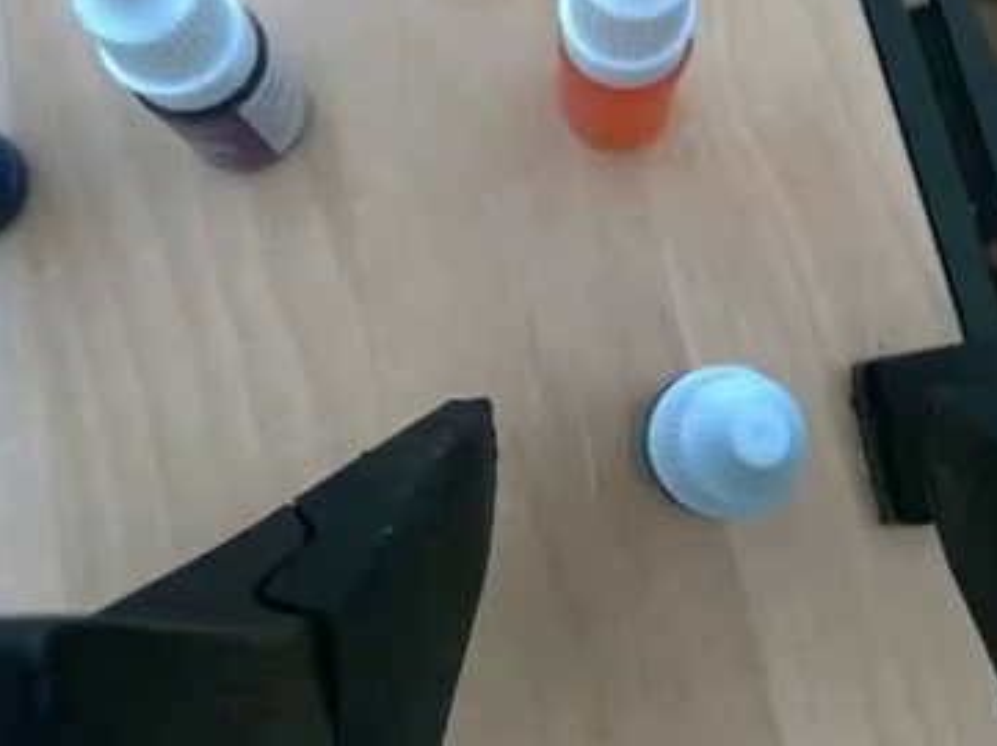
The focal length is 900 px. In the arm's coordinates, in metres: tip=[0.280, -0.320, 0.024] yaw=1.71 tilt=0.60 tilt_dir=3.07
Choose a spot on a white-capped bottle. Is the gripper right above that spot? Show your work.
White-capped bottle: pixel (724, 440)
Going straight down, the gripper lands at: (703, 415)
Offset right in the image ≈ -0.002 m
Offset up in the image ≈ -0.004 m
Image right, in the arm's axes = (cos(yaw), sin(yaw)) = (cos(1.71), sin(1.71)) = (-0.139, 0.990)
Image up, in the arm's axes = (-sin(yaw), cos(yaw)) = (-0.990, -0.139)
Move = offset right · image right + offset up · image up = -0.002 · (-0.139, 0.990) + (-0.004) · (-0.990, -0.139) = (0.004, -0.001) m
Goal = tip + move = (0.280, -0.320) + (0.004, -0.001) = (0.284, -0.321) m
Distance to move = √(0.004² + (-0.001)²) = 0.004 m
Lined up (within 0.02 m)? 0.004 < 0.02, so yes
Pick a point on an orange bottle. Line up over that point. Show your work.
Orange bottle: pixel (628, 23)
Going straight down, the gripper lands at: (703, 415)
Offset right in the image ≈ -0.011 m
Offset up in the image ≈ 0.045 m
Image right, in the arm's axes = (cos(yaw), sin(yaw)) = (cos(1.71), sin(1.71)) = (-0.139, 0.990)
Image up, in the arm's axes = (-sin(yaw), cos(yaw)) = (-0.990, -0.139)
Move = offset right · image right + offset up · image up = -0.011 · (-0.139, 0.990) + 0.045 · (-0.990, -0.139) = (-0.043, -0.017) m
Goal = tip + move = (0.280, -0.320) + (-0.043, -0.017) = (0.237, -0.337) m
Distance to move = √((-0.043)² + (-0.017)²) = 0.046 m
Lined up before the move (within 0.02 m)? 0.046 ≥ 0.02, so no
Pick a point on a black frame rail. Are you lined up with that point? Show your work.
Black frame rail: pixel (921, 56)
Going straight down, the gripper lands at: (703, 415)
Offset right in the image ≈ 0.045 m
Offset up in the image ≈ 0.061 m
Image right, in the arm's axes = (cos(yaw), sin(yaw)) = (cos(1.71), sin(1.71)) = (-0.139, 0.990)
Image up, in the arm's axes = (-sin(yaw), cos(yaw)) = (-0.990, -0.139)
Move = offset right · image right + offset up · image up = 0.045 · (-0.139, 0.990) + 0.061 · (-0.990, -0.139) = (-0.067, 0.036) m
Goal = tip + move = (0.280, -0.320) + (-0.067, 0.036) = (0.213, -0.284) m
Distance to move = √((-0.067)² + 0.036²) = 0.076 m
Lined up (within 0.02 m)? 0.076 ≥ 0.02, so no
